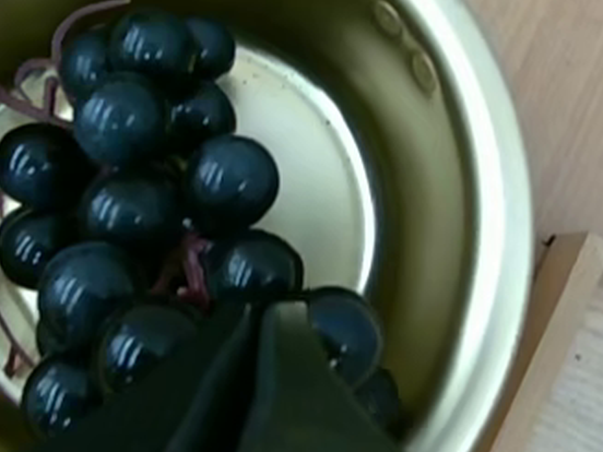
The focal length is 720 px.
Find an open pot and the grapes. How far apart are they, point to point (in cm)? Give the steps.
Open pot: pixel (487, 170), depth ~ 14.9 cm
Grapes: pixel (128, 124), depth ~ 15.3 cm
Gap in the image plane ~ 7.7 cm
Depth gap = 15.3 - 14.9 = 0.4 cm
Straight-line distance = sqrt(gap in the image plane**2 + depth gap**2) = sqrt(7.7**2 + 0.4**2) = 7.7 cm
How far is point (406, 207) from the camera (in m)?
0.20
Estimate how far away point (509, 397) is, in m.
0.19
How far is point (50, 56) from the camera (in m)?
0.20
